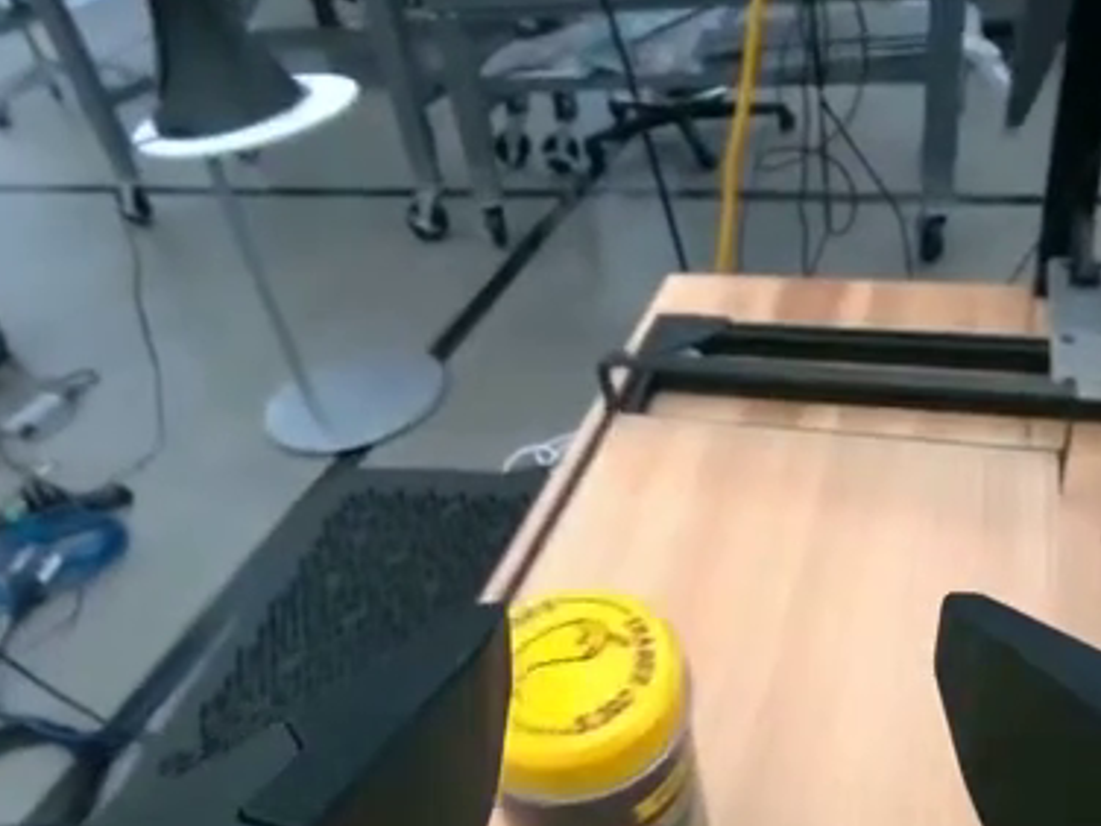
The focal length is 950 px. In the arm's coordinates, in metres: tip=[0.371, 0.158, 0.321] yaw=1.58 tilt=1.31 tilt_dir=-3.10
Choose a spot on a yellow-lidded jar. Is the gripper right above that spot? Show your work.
Yellow-lidded jar: pixel (584, 789)
Going straight down, the gripper lands: below the picture
Error right in the picture ≈ -0.034 m
Error up in the picture ≈ 0.037 m
Picture right, in the arm's axes = (cos(yaw), sin(yaw)) = (cos(1.58), sin(1.58)) = (-0.009, 1.000)
Picture up, in the arm's axes = (-sin(yaw), cos(yaw)) = (-1.000, -0.009)
Move = error right × picture right + error up × picture up = -0.034 × (-0.009, 1.000) + 0.037 × (-1.000, -0.009) = (-0.037, -0.034) m
Target = tip + move = (0.371, 0.158) + (-0.037, -0.034) = (0.334, 0.124) m
Distance to move = √((-0.037)² + (-0.034)²) = 0.050 m
Lined up (within 0.02 m)? 0.050 ≥ 0.02, so no
